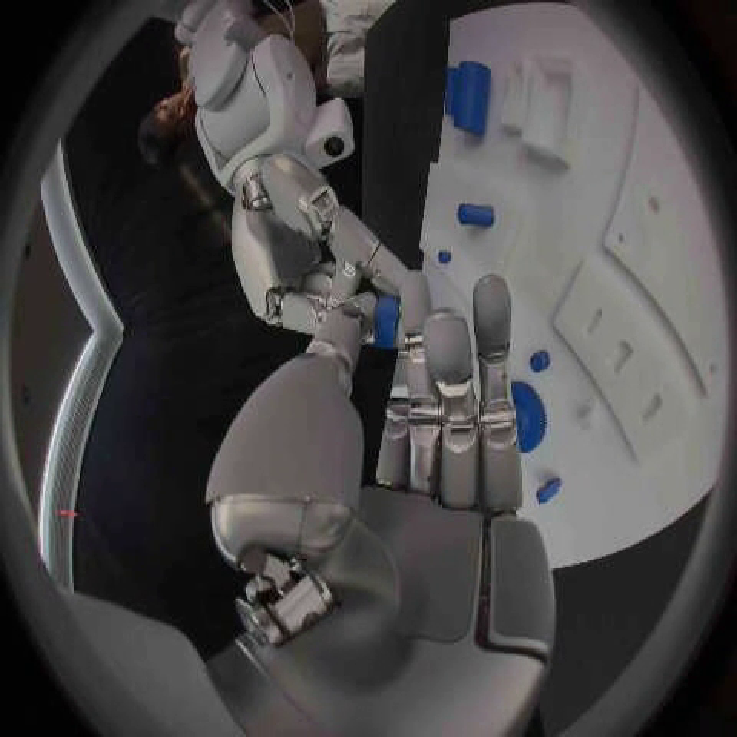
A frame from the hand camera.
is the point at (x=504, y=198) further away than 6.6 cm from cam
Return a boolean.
true
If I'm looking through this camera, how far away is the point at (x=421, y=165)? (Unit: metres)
0.270 m
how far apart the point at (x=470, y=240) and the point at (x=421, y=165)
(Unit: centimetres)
16.2 cm
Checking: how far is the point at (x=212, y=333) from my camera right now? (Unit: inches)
32.7 in
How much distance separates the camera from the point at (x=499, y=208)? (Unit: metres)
0.156 m
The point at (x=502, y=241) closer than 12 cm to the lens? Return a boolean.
false
